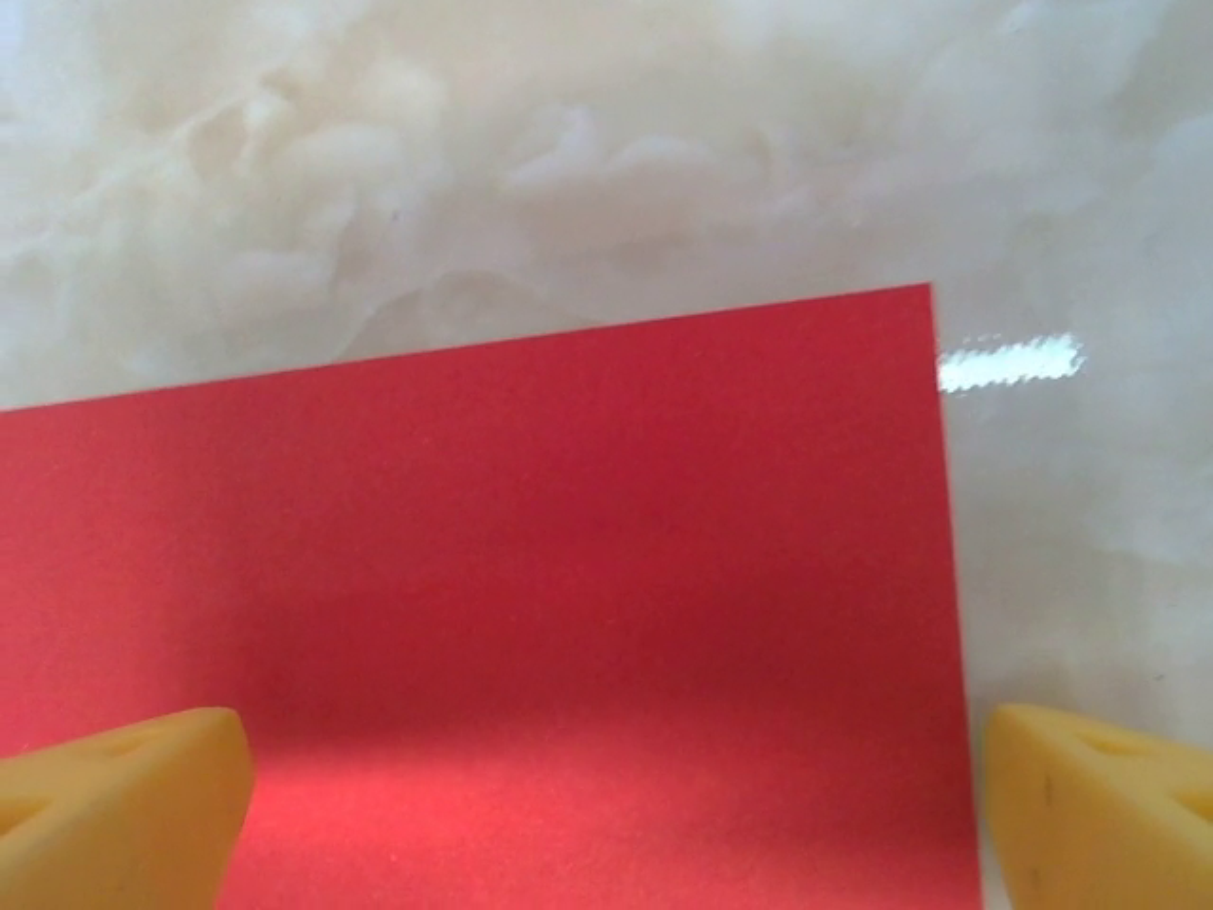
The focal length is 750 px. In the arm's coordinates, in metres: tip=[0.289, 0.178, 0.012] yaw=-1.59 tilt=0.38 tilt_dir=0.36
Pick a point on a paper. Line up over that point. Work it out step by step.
Paper: at (569, 569)
Spot straight below the gripper: (617, 726)
Gap right in the image ≈ -0.006 m
Gap up in the image ≈ 0.021 m
Image right, in the arm's axes = (cos(yaw), sin(yaw)) = (cos(-1.59), sin(-1.59)) = (-0.019, -1.000)
Image up, in the arm's axes = (-sin(yaw), cos(yaw)) = (1.000, -0.019)
Move = gap right × image right + gap up × image up = -0.006 × (-0.019, -1.000) + 0.021 × (1.000, -0.019) = (0.021, 0.006) m
Goal = tip + move = (0.289, 0.178) + (0.021, 0.006) = (0.310, 0.184) m
Distance to move = √(0.021² + 0.006²) = 0.022 m
Lined up already (within 0.02 m)? 0.022 ≥ 0.02, so no
